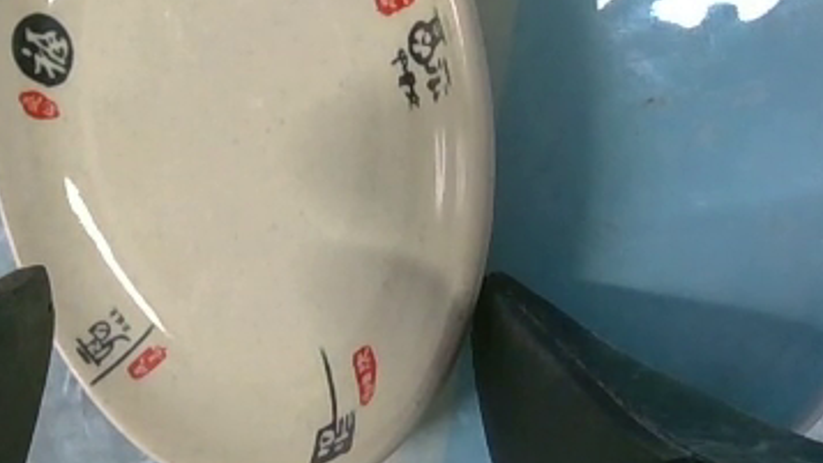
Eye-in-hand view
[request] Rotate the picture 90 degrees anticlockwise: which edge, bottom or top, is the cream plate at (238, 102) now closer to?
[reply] bottom
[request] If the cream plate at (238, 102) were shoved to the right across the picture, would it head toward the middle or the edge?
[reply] the middle
